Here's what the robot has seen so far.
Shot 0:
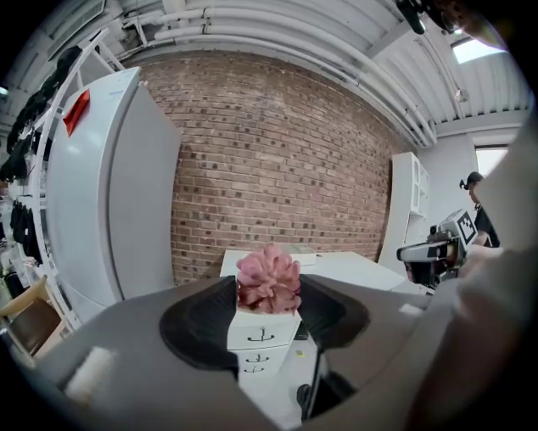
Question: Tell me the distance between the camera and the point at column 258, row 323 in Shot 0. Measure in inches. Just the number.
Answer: 15.9

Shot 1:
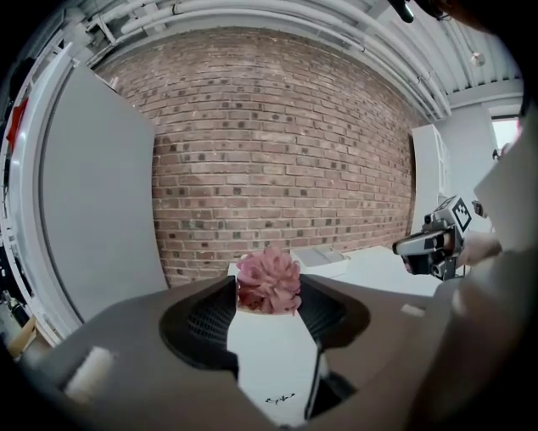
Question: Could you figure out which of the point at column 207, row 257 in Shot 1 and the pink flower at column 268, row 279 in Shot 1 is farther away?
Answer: point at column 207, row 257 in Shot 1

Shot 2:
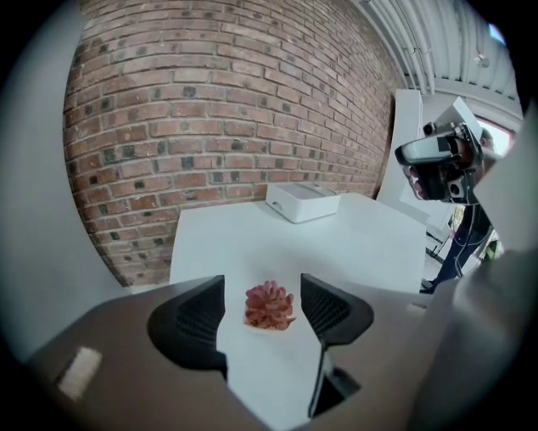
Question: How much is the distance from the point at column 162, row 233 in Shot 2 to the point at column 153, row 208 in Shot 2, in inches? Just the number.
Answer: 4.3

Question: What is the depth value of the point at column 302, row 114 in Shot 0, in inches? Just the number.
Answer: 35.1

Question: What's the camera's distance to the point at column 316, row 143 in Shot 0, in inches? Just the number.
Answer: 37.5

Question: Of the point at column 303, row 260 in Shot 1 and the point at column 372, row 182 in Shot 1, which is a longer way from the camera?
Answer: point at column 372, row 182 in Shot 1

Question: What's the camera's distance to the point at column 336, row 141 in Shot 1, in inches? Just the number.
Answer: 27.1

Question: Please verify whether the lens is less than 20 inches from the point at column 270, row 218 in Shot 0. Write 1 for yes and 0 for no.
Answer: 0

